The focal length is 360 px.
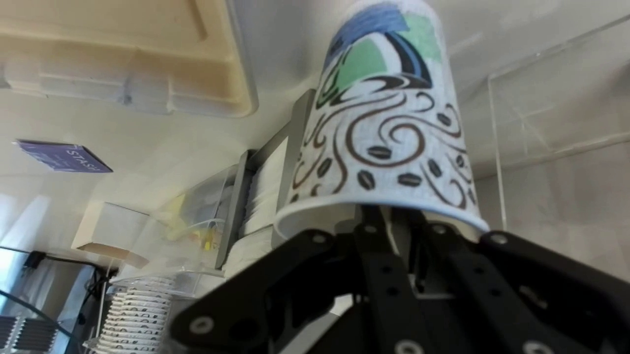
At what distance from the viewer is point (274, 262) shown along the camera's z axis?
107 millimetres

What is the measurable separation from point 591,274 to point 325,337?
0.256 ft

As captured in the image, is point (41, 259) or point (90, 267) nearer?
point (41, 259)

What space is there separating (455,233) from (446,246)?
13 millimetres

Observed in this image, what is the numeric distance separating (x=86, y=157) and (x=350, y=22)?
1.153 feet

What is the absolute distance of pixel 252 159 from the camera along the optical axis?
0.337 meters

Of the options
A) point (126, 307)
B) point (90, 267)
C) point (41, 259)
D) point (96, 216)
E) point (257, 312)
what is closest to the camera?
point (257, 312)

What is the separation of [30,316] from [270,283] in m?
1.497

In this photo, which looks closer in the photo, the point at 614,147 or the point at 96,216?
the point at 614,147

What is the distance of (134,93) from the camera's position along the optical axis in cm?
22.7

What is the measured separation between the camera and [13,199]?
1.986ft

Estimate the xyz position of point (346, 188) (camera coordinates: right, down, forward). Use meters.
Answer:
(0.010, 0.003, 0.124)

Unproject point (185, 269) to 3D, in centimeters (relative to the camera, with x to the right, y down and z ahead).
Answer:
(-11.5, 7.9, 31.3)

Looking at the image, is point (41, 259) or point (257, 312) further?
point (41, 259)

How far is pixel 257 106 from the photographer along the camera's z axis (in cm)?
21.9

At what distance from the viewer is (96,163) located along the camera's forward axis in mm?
414

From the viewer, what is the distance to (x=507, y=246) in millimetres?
115

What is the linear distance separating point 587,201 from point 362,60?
227 mm

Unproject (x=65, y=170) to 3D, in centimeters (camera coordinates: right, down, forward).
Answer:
(-31.3, -1.0, 44.8)

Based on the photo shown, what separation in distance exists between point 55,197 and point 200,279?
0.860ft

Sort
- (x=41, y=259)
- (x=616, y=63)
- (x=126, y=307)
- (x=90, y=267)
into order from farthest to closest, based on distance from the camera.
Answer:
(x=90, y=267) > (x=41, y=259) > (x=126, y=307) > (x=616, y=63)

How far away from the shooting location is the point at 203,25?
0.664 ft

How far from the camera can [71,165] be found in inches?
16.72
